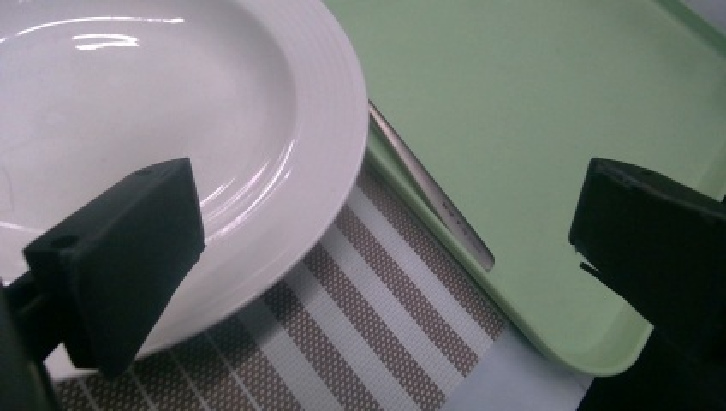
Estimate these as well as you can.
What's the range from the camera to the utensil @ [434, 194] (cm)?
18.7 centimeters

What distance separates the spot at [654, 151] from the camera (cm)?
25.3 centimeters

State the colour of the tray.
The tray is light green.

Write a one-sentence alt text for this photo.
A white plate sits on a striped placemat beside a light green tray with a metal utensil handle at its edge.

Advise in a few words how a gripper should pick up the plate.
Grip it firmly by the rim and keep it level.

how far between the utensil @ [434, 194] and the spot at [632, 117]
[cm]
18.4 centimeters

